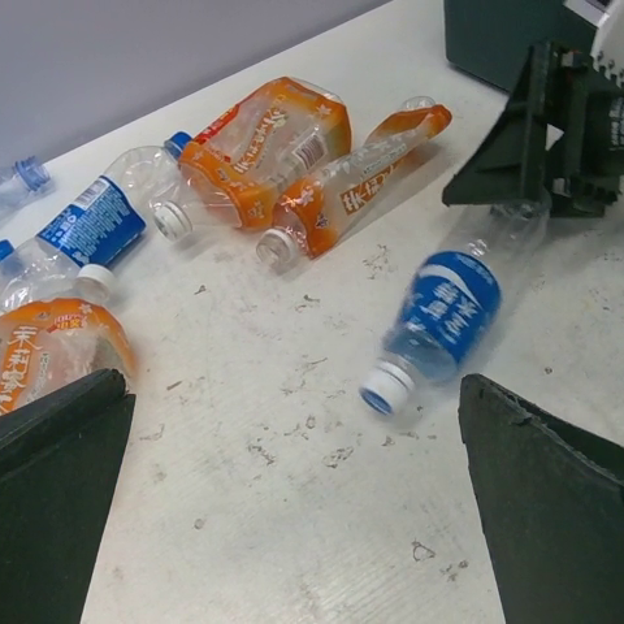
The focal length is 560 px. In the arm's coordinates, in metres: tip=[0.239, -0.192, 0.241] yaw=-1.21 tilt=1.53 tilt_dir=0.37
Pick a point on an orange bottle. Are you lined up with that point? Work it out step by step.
Orange bottle: pixel (323, 204)
Where the gripper would land if lowered vertically: (352, 579)
Error right in the picture ≈ -0.012 m
Error up in the picture ≈ 0.275 m
Picture right, in the arm's axes = (cos(yaw), sin(yaw)) = (cos(-1.21), sin(-1.21)) = (0.353, -0.936)
Picture up, in the arm's axes = (-sin(yaw), cos(yaw)) = (0.936, 0.353)
Move = error right · picture right + error up · picture up = -0.012 · (0.353, -0.936) + 0.275 · (0.936, 0.353) = (0.253, 0.108) m
Goal = tip + move = (0.239, -0.192) + (0.253, 0.108) = (0.492, -0.084) m
Distance to move = √(0.253² + 0.108²) = 0.275 m
Lined up (within 0.02 m)? 0.275 ≥ 0.02, so no
